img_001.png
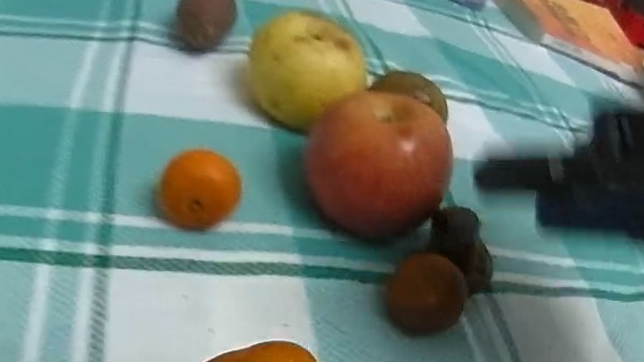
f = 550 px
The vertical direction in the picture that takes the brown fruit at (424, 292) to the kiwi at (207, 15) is up.
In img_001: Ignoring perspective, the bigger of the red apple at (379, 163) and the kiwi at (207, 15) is the red apple.
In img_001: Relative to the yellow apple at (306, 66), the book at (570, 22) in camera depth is farther.
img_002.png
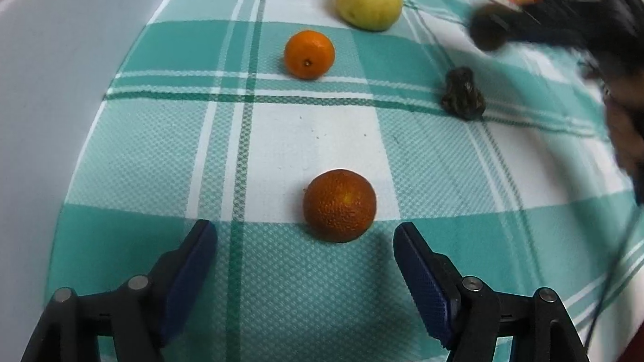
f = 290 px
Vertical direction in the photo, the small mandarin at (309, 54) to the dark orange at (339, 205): down.
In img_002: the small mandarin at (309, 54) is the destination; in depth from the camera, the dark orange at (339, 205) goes farther
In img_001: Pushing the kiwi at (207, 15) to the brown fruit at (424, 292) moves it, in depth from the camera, closer
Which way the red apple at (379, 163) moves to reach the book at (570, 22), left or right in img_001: right.
